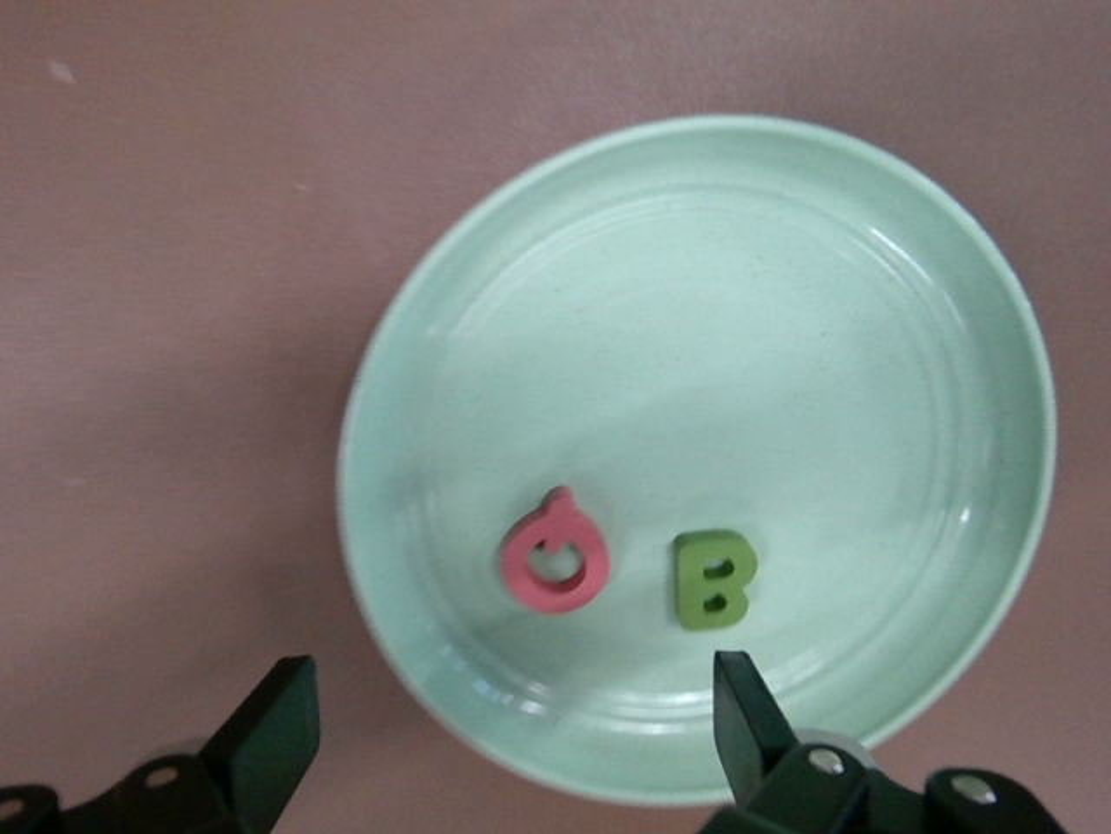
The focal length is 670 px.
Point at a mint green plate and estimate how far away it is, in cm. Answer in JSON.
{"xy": [903, 311], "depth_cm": 19.3}
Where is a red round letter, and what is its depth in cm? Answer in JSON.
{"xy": [556, 556], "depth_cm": 20.7}
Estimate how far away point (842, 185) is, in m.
0.17
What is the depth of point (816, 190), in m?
0.18
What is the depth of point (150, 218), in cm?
18.0
